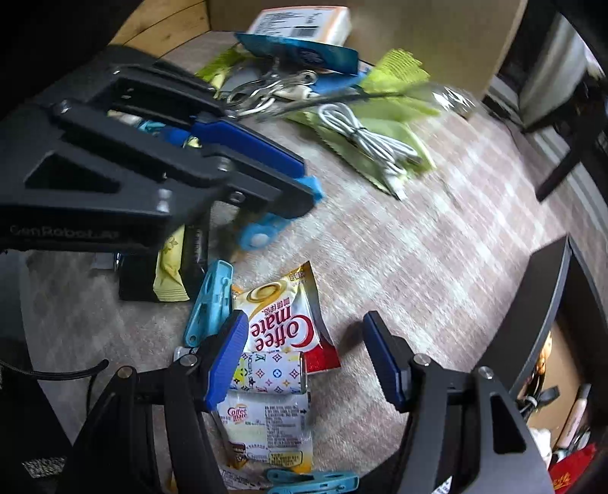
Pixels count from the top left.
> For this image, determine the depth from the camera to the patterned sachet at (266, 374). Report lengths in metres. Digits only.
0.109
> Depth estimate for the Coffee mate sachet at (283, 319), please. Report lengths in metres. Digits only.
0.120
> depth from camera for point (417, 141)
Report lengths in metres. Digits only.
0.140
